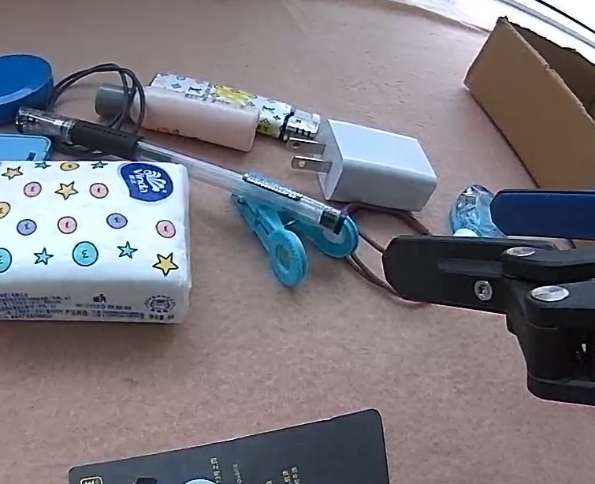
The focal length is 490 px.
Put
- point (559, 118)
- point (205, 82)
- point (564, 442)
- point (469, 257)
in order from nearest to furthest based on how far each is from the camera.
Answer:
1. point (469, 257)
2. point (564, 442)
3. point (205, 82)
4. point (559, 118)

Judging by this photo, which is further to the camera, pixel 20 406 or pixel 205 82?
pixel 205 82

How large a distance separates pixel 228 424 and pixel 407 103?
22.8 centimetres

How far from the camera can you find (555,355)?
0.085m

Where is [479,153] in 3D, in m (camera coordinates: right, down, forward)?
(0.112, -0.059, 0.285)

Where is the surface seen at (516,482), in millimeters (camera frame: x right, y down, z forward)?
(87, 83, 155)

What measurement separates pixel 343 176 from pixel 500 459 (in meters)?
0.124

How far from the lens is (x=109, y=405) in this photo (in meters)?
0.128

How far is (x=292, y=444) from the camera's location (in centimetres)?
13.6

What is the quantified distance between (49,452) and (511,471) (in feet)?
0.531

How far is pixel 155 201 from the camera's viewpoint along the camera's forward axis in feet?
0.478

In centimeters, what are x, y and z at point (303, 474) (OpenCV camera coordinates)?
(0.3, 6.7, 13.1)

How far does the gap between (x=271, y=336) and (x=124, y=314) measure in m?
0.049

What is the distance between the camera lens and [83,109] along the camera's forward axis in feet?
0.675

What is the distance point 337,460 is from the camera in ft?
0.448

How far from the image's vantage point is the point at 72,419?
12.1 centimetres

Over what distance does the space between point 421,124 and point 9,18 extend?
262 mm

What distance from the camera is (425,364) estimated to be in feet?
0.567

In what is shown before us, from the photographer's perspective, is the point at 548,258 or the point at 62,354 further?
the point at 62,354

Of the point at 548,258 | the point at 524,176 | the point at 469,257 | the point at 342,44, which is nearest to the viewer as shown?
the point at 548,258

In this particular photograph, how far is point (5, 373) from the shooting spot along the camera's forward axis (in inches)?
4.84

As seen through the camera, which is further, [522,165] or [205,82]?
[522,165]

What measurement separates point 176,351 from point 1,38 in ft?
0.752
